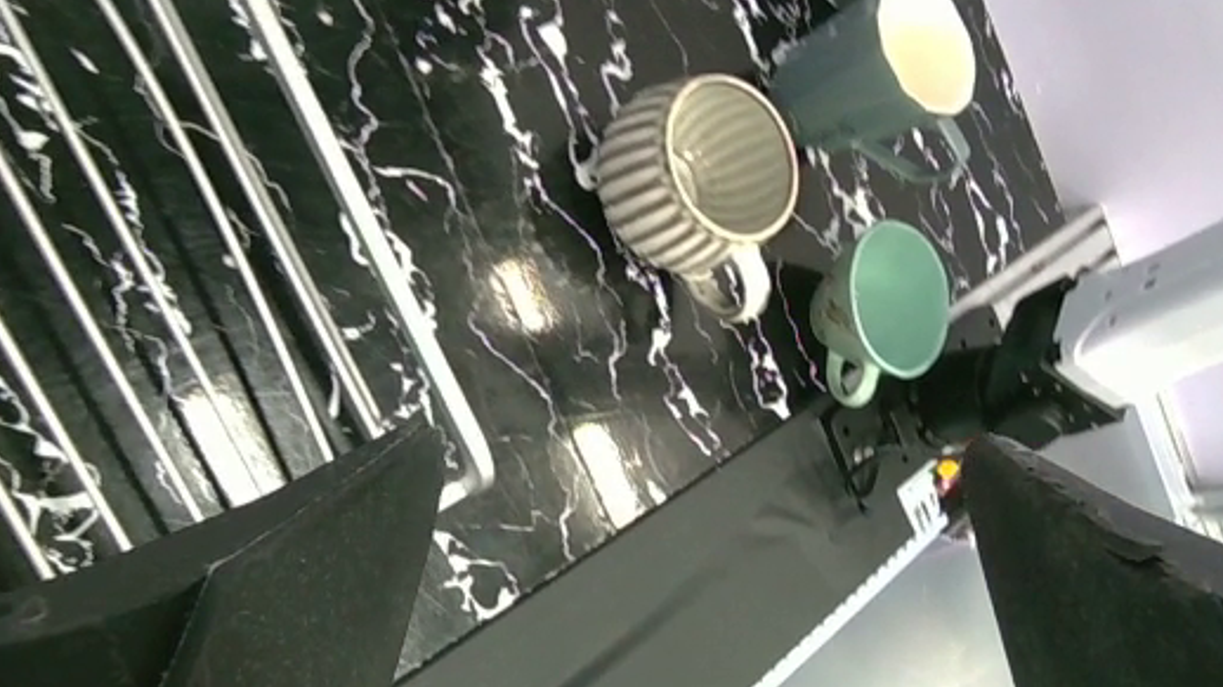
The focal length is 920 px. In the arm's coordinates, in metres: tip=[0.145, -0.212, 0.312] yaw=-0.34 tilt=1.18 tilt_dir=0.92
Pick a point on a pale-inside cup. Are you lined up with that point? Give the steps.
Pale-inside cup: pixel (896, 53)
Spot straight below the gripper: (273, 500)
Gap right in the picture: about 0.269 m
Gap up in the picture: about 0.249 m
Picture right, in the arm's axes = (cos(yaw), sin(yaw)) = (cos(-0.34), sin(-0.34)) = (0.943, -0.333)
Picture up, in the arm's axes = (-sin(yaw), cos(yaw)) = (0.333, 0.943)
Move = gap right * picture right + gap up * picture up = 0.269 * (0.943, -0.333) + 0.249 * (0.333, 0.943) = (0.337, 0.145) m
Target = tip + move = (0.145, -0.212) + (0.337, 0.145) = (0.482, -0.067) m
Distance to move = sqrt(0.337^2 + 0.145^2) = 0.367 m
Lined up (within 0.02 m)? 0.367 >= 0.02, so no
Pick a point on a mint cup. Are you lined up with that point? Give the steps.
Mint cup: pixel (884, 301)
Spot straight below the gripper: (273, 500)
Gap right in the picture: about 0.337 m
Gap up in the picture: about 0.133 m
Picture right, in the arm's axes = (cos(yaw), sin(yaw)) = (cos(-0.34), sin(-0.34)) = (0.943, -0.333)
Picture up, in the arm's axes = (-sin(yaw), cos(yaw)) = (0.333, 0.943)
Move = gap right * picture right + gap up * picture up = 0.337 * (0.943, -0.333) + 0.133 * (0.333, 0.943) = (0.362, 0.013) m
Target = tip + move = (0.145, -0.212) + (0.362, 0.013) = (0.507, -0.199) m
Distance to move = sqrt(0.362^2 + 0.013^2) = 0.362 m
Lined up (within 0.02 m)? 0.362 >= 0.02, so no
